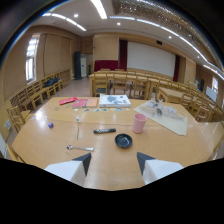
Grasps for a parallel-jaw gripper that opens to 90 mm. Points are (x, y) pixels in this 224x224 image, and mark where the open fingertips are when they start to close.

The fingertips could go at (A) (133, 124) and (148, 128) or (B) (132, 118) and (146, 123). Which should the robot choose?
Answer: B

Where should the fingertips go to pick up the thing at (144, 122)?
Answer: [[132, 119], [146, 122]]

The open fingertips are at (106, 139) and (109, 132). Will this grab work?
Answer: No

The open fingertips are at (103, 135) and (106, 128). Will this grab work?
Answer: Yes

